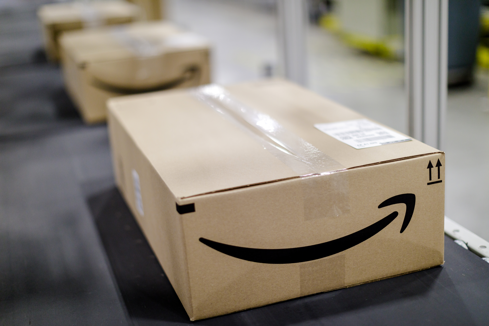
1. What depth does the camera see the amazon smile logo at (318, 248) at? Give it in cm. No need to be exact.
98 centimeters
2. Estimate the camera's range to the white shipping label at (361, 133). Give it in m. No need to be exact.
1.08 meters
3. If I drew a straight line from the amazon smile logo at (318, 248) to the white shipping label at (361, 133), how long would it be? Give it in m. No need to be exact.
0.20 meters
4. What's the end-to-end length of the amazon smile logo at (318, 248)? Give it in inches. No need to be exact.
11 inches
